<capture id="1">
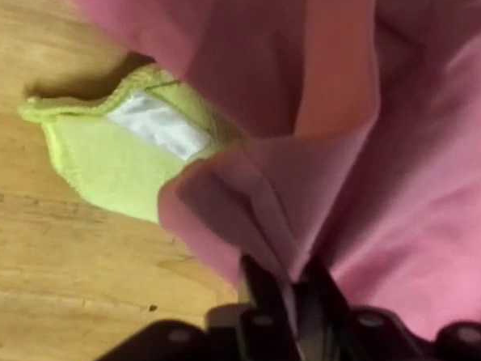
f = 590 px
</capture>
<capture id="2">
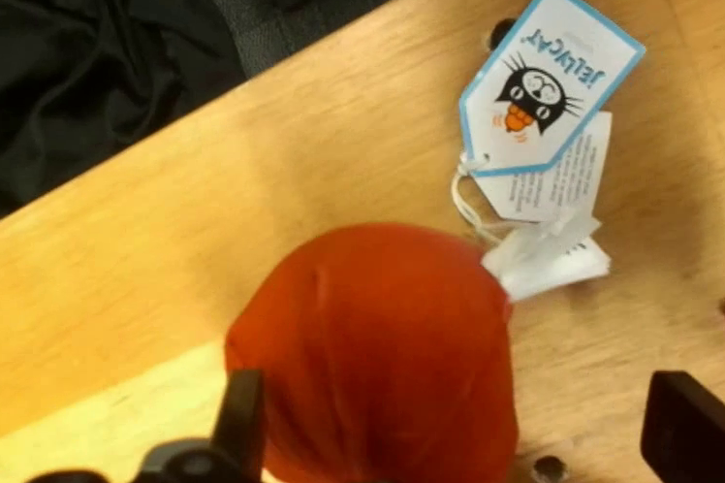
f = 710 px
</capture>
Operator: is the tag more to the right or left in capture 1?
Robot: left
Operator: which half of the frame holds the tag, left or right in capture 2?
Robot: right
